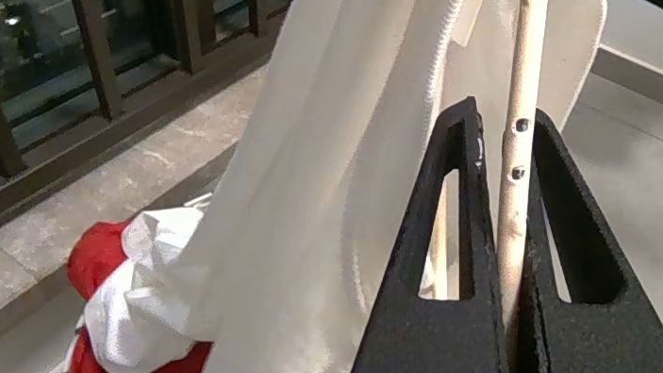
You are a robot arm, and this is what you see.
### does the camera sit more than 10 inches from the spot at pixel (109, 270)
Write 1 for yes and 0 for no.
1

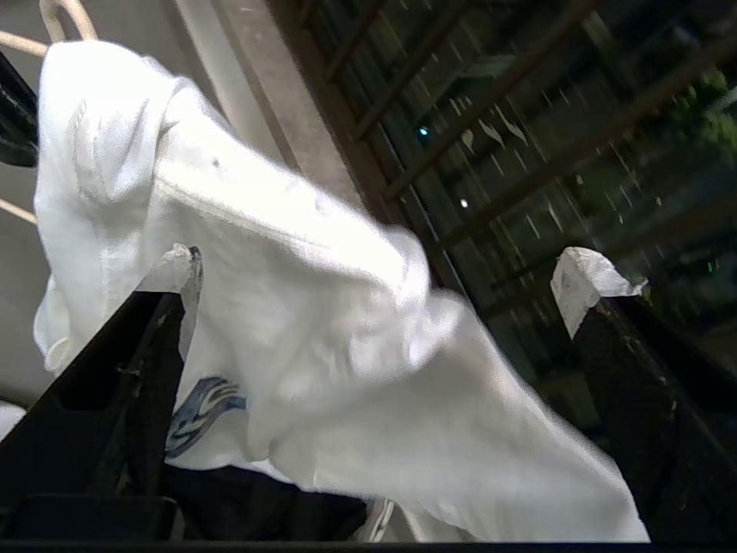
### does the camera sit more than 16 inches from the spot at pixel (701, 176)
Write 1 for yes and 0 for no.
1

